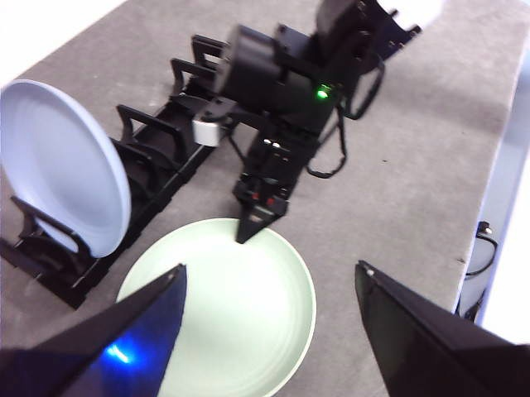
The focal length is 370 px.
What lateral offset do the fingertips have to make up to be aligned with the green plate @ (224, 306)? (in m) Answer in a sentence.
The TCP must translate sideways to align with the green plate @ (224, 306), by 0.050 m left.
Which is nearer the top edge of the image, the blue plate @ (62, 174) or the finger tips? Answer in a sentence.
The blue plate @ (62, 174) is closer to the top edge than the finger tips.
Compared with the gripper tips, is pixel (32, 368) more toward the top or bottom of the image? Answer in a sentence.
Pixel (32, 368) is closer to the bottom edge than the gripper tips.
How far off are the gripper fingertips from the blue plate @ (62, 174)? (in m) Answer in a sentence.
Distance from the claw tips to the blue plate @ (62, 174) is estimated at 0.385 m.
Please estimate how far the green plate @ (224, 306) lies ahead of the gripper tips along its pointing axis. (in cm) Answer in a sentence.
The along-axis distance from the fingertips to the green plate @ (224, 306) works out to 22.3 cm.
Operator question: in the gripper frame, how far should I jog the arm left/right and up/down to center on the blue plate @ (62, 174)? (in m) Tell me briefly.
Shift 0.238 m left and 0.053 m down.
